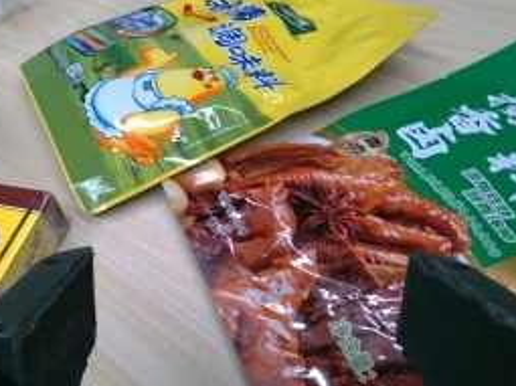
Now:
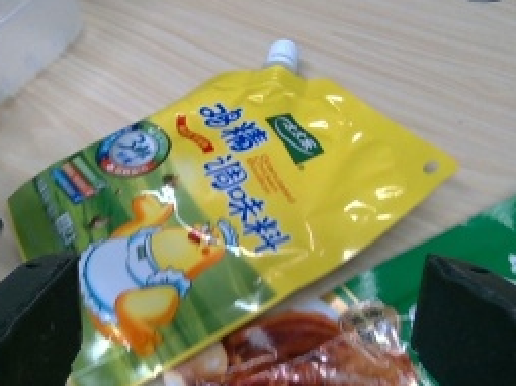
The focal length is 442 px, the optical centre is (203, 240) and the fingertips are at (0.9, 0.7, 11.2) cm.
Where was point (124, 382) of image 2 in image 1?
[124, 189]
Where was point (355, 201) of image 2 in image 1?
[345, 54]
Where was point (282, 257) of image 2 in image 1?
[278, 94]
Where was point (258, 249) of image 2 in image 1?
[256, 87]
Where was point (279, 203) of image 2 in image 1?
[276, 61]
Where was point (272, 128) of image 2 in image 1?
[271, 8]
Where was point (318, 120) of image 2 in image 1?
[312, 9]
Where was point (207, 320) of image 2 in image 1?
[207, 139]
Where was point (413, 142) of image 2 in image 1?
[398, 9]
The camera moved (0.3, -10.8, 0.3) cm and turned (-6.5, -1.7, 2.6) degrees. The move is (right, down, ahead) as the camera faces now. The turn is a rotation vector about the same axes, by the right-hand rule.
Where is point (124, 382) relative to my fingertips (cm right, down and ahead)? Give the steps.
Same point in image 1: (124, 189)
Lens distortion: small
Without the rotation = (124, 189) rotated by (6.5, 1.7, -2.6) degrees = (133, 141)
Parallax in y = 141 − 382 = -241 px
Pixels from centre = 141 − 240 = -99 px
Depth = (focal length × move down − pixels from centre × move ahead) ÷ parallax = (442 × (-10.8) − (-99) × 0.3) ÷ (-241) = (-4773.6 − (-29.7)) ÷ (-241) = -4743.9 ÷ (-241) = 19.7 cm
Right of the camera = (x − centre x) × depth ÷ focal length = (124 − 203) × 19.7 ÷ 442 = -3.5 cm
Down from the camera = (y − centre y) × depth ÷ focal length = (382 − 240) × 19.7 ÷ 442 = 6.3 cm
Offset = (right, down, depth) − fingertips = (-3.5, 6.3, 19.7) − (0.9, 0.7, 11.2) = (-4.4, 5.6, 8.5) cm
Is that point where the fingertips would close? no
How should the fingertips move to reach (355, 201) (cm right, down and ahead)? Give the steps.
Same point in image 1: (345, 54)
Lens distortion: small
Without the rotation = (345, 54) rotated by (6.5, 1.7, -2.6) degrees = (358, -18)
Parallax in y = -18 − 201 = -219 px
Pixels from centre = -18 − 240 = -258 px
Depth = (focal length × move down − pixels from centre × move ahead) ÷ parallax = (442 × (-10.8) − (-258) × 0.3) ÷ (-219) = (-4773.6 − (-77.4)) ÷ (-219) = -4696.2 ÷ (-219) = 21.4 cm
Right of the camera = (x − centre x) × depth ÷ focal length = (355 − 203) × 21.4 ÷ 442 = 7.4 cm
Down from the camera = (y − centre y) × depth ÷ focal length = (201 − 240) × 21.4 ÷ 442 = -1.9 cm
Offset = (right, down, depth) − fingertips = (7.4, -1.9, 21.4) − (0.9, 0.7, 11.2) = (6.5, -2.6, 10.2) cm
Is that point where the fingertips would close? no
